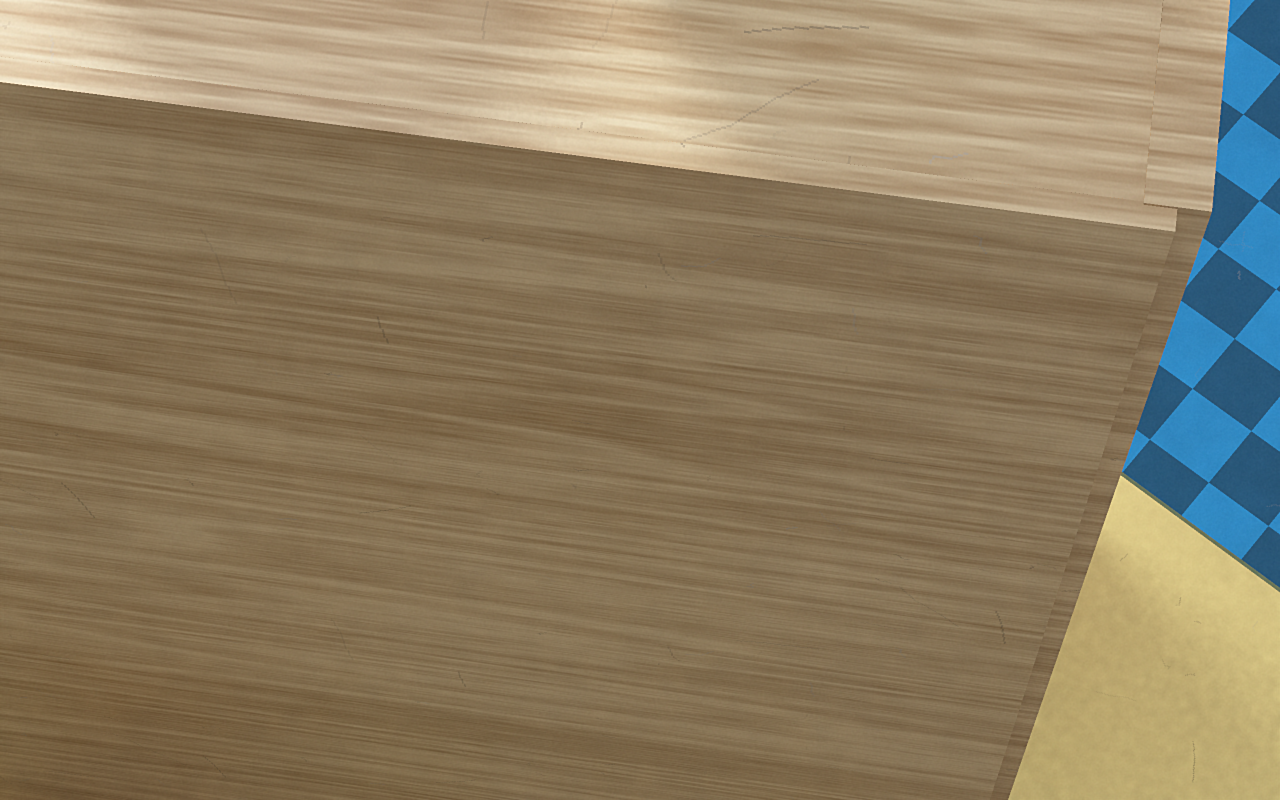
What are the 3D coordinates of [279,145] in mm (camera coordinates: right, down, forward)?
(-51, -36, 424)

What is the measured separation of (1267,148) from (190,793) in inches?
42.16

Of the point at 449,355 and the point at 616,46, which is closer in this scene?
the point at 616,46

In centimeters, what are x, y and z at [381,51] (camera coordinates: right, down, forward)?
(-3.6, -4.9, 42.1)

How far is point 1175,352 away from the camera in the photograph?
5.398 feet

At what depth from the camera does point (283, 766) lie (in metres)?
0.727

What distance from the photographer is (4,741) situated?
745 millimetres

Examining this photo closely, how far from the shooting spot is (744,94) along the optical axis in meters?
0.417

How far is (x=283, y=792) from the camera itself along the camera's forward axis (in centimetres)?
74.9

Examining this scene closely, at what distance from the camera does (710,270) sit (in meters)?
0.440

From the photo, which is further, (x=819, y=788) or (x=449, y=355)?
(x=819, y=788)

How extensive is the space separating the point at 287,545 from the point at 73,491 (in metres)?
0.042

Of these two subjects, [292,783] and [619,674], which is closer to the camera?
[619,674]

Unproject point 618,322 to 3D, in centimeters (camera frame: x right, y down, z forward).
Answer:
(-0.3, -1.2, 46.2)

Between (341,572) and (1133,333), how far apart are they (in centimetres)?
20.5

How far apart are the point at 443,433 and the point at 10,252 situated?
0.273 ft

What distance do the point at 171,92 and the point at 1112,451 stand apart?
0.166m

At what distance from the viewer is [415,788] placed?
2.385 ft

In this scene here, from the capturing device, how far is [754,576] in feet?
1.823

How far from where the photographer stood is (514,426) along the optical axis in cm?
50.7

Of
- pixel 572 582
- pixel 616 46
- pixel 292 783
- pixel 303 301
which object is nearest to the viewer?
pixel 616 46

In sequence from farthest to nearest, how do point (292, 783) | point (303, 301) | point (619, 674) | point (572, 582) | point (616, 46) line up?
point (292, 783)
point (619, 674)
point (572, 582)
point (303, 301)
point (616, 46)

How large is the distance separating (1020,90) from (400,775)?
34.8 cm
